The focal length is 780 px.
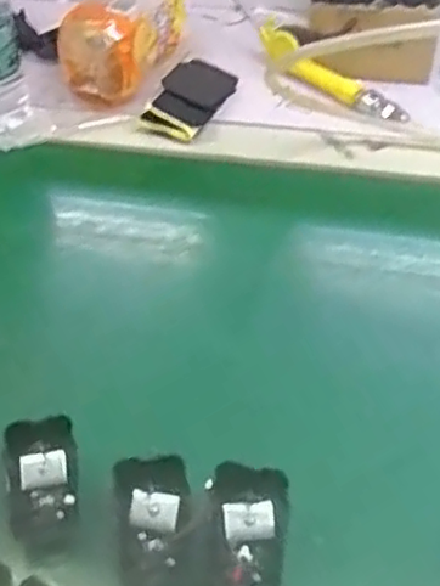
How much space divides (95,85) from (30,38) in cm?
13.7

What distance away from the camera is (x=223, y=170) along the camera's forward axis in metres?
0.723

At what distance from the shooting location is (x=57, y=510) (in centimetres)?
49.7

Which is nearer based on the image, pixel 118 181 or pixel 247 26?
pixel 118 181

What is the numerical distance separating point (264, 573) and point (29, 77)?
0.544 meters

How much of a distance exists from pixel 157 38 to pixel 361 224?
289mm

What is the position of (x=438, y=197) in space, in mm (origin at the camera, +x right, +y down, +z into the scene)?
(186, -85, 687)

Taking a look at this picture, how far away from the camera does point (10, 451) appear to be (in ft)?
1.629

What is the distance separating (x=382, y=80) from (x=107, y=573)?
1.720 ft

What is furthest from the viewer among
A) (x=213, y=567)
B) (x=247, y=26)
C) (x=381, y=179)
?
(x=247, y=26)

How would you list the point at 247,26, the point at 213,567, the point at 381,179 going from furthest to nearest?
the point at 247,26 → the point at 381,179 → the point at 213,567

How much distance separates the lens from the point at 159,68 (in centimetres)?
80.0

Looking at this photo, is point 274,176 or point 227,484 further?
point 274,176

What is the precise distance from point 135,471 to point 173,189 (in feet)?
1.040

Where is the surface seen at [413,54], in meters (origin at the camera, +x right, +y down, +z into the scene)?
(0.196, -0.243, 0.783)

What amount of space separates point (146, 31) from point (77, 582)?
0.510 m

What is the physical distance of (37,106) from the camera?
0.765 meters

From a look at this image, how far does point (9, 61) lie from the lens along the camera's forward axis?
704 millimetres

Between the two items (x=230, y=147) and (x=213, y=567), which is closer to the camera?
(x=213, y=567)

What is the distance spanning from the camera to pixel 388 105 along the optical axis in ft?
2.429

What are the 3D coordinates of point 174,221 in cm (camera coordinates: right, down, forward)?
(-4.4, -7.0, 74.8)

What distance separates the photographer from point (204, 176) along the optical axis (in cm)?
72.5

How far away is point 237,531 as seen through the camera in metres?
0.481
